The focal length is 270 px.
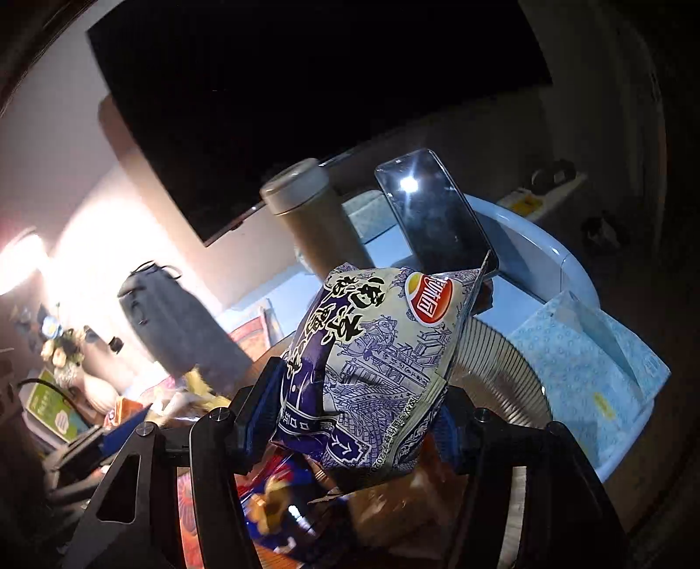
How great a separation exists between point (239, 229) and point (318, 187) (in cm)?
30.0

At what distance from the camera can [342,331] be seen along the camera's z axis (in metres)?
0.088

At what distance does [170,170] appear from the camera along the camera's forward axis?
1.007 ft

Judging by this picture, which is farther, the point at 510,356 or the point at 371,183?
the point at 371,183

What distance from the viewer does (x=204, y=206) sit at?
35.3cm

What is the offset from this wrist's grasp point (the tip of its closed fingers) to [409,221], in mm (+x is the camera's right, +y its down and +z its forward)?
(61, -108, 129)

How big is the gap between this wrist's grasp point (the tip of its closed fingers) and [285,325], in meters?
0.299

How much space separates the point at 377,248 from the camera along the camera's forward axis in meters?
0.452

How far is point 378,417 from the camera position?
0.240ft

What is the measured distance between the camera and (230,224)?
0.381 meters

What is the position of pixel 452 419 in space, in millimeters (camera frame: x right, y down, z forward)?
(33, 39, 72)

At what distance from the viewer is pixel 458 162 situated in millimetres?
556

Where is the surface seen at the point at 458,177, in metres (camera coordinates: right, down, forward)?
(0.272, -0.282, 0.576)

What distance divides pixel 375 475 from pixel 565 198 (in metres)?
0.851

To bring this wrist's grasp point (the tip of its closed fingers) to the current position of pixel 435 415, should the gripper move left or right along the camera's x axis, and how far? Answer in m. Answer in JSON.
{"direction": "right", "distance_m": 0.028}

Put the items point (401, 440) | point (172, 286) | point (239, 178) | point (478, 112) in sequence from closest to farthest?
point (401, 440) → point (172, 286) → point (239, 178) → point (478, 112)

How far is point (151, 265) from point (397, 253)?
34.1 cm

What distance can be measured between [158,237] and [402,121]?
50.6 centimetres

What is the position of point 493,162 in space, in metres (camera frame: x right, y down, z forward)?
(0.390, -0.350, 0.583)

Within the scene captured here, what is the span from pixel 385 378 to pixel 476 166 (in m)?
0.686

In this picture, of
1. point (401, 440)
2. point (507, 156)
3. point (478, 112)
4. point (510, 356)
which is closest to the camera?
point (401, 440)

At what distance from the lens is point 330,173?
48.3cm

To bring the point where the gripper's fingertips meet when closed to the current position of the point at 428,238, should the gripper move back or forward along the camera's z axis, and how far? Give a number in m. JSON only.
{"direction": "forward", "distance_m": 0.121}

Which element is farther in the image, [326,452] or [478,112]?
[478,112]

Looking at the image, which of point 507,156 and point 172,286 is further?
point 507,156

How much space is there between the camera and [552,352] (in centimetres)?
13.9
